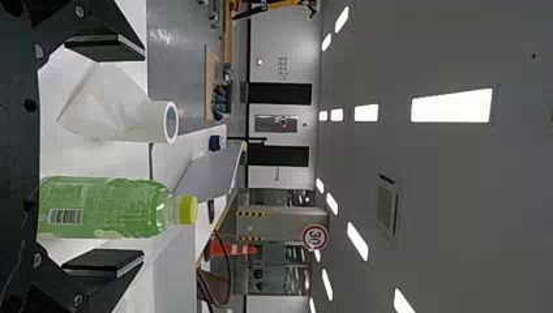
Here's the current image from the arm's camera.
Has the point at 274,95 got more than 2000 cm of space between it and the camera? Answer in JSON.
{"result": false}
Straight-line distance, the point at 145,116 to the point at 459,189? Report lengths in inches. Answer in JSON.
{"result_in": 104.4}
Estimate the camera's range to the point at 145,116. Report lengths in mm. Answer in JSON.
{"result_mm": 346}
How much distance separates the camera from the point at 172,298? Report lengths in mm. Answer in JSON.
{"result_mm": 610}
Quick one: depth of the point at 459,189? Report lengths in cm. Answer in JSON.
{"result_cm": 235.4}
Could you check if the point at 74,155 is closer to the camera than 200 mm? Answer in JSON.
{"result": false}
